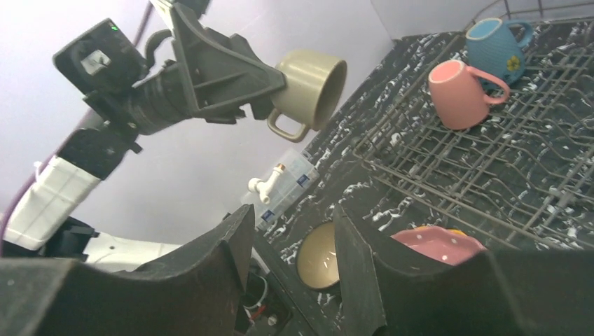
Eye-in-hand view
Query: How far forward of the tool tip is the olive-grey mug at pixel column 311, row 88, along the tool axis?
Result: Approx. 12.7 cm.
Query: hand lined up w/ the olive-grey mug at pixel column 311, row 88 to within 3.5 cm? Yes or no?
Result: Yes.
